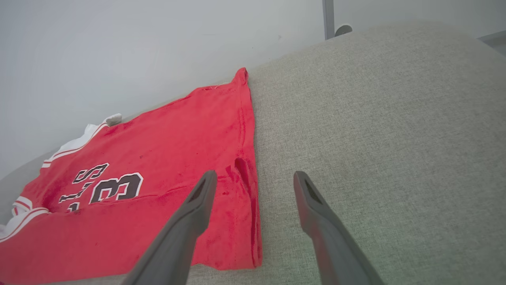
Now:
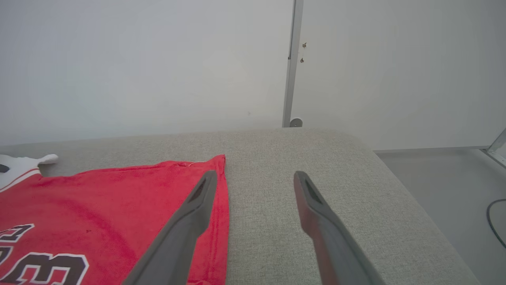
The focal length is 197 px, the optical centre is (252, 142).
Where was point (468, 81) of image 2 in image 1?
out of view
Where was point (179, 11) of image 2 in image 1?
out of view
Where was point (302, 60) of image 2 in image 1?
out of view
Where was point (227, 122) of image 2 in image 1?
[256, 57]
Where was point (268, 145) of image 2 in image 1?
[313, 67]
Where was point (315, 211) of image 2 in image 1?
on the gripper
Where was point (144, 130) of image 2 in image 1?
[174, 92]
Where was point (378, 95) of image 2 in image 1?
out of view
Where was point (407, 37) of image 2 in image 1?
out of view
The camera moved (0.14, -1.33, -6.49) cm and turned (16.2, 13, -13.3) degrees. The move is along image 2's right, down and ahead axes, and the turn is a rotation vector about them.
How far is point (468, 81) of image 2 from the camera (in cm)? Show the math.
Match in image 1: out of view, so can't triangulate
Estimated depth ≈ 55.3 cm
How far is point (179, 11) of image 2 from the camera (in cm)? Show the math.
Match in image 1: out of view, so can't triangulate
Estimated depth ≈ 40.9 cm
